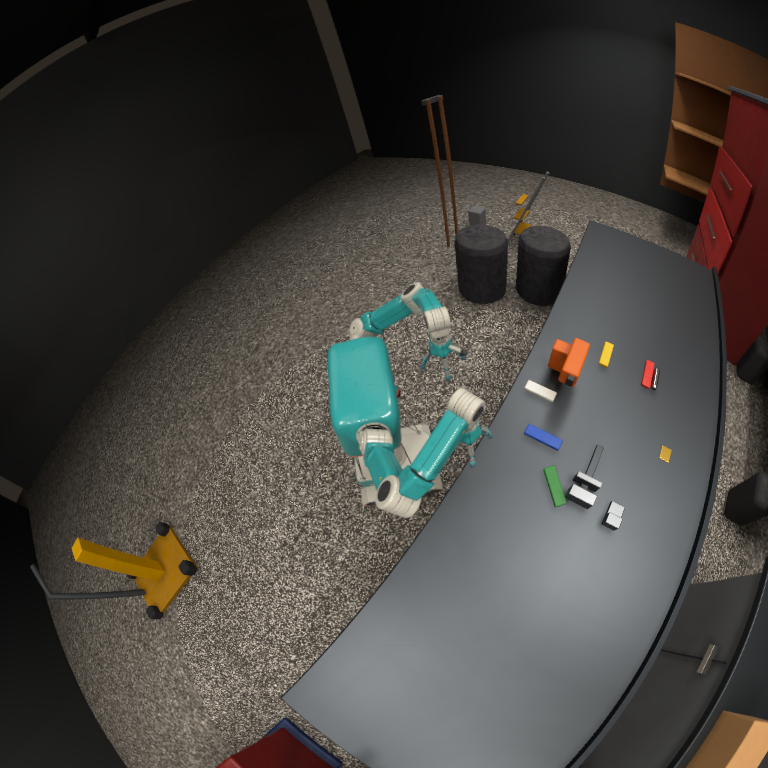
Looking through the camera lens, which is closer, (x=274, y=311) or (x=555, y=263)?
(x=555, y=263)

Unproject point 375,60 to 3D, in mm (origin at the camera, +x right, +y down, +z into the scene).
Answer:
(-144, -5492, 3706)

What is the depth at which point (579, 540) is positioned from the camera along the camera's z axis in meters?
0.890

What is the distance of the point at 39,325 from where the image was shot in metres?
2.627

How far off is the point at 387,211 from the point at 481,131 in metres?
2.249

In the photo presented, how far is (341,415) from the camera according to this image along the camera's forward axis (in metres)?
1.142

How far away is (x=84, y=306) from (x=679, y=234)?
800.1cm

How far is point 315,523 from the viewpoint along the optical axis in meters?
1.994

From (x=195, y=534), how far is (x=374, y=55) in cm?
700.4

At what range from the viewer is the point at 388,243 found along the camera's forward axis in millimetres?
3563

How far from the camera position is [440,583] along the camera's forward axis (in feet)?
3.061

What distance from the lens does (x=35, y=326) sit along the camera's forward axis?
2.577m

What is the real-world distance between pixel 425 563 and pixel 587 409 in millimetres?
844

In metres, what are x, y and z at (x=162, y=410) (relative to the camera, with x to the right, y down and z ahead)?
(-2.322, 0.278, 2.930)

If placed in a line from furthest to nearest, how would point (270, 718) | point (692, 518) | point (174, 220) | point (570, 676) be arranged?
point (174, 220) → point (270, 718) → point (692, 518) → point (570, 676)

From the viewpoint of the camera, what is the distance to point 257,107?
3718mm

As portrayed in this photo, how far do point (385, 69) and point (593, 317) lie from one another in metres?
5.641

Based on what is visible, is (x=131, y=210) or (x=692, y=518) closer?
(x=692, y=518)

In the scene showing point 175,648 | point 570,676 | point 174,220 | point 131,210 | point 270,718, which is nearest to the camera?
point 570,676

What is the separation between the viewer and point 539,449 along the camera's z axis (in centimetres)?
110.6

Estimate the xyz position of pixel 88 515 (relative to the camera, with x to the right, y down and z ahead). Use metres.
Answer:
(-3.235, 1.440, 2.391)

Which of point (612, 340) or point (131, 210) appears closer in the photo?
point (612, 340)

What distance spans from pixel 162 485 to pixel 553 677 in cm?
307.2
